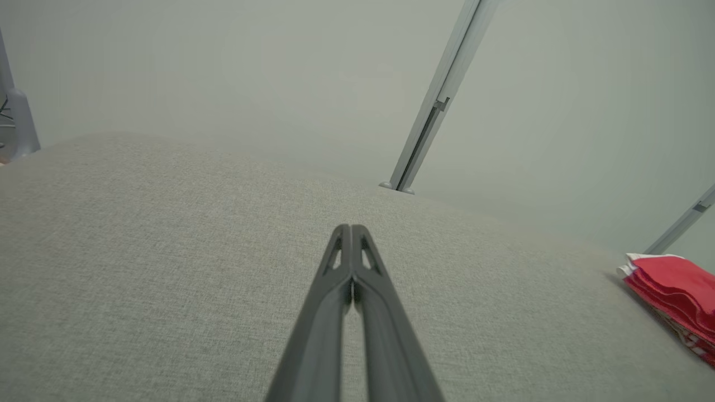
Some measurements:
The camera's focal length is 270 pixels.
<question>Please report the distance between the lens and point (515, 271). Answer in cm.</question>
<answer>Roughly 34.3 cm from the viewpoint.</answer>
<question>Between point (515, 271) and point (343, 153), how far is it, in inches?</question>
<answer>approx 21.4 in</answer>
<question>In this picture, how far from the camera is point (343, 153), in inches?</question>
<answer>Looks like 30.3 in.</answer>
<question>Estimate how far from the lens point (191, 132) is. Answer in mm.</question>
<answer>Close to 719 mm.</answer>
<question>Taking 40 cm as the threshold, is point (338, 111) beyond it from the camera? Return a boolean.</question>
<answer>true</answer>
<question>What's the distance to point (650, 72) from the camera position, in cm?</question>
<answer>It's 66.3 cm away.</answer>
